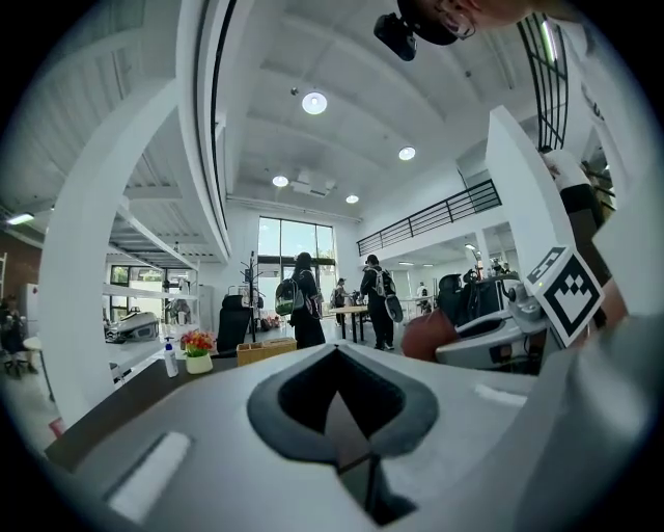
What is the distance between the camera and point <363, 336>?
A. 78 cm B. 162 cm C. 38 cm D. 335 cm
D
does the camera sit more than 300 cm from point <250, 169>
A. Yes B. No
A
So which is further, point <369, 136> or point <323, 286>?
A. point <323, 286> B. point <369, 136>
A
